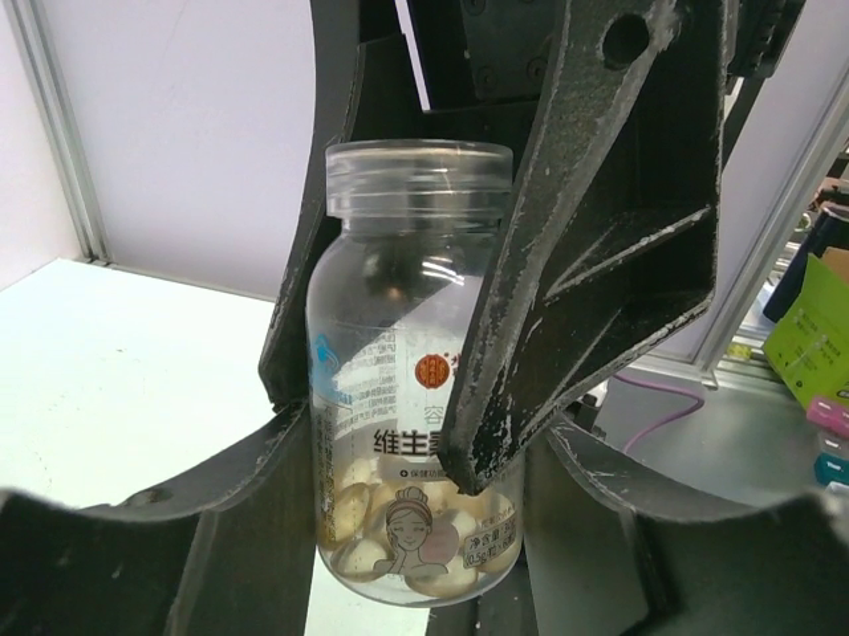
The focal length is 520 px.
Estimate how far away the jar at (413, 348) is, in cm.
11.2
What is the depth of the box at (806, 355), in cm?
74.1
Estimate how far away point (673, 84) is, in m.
0.105
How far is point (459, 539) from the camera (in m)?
0.114
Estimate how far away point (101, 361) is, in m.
0.654
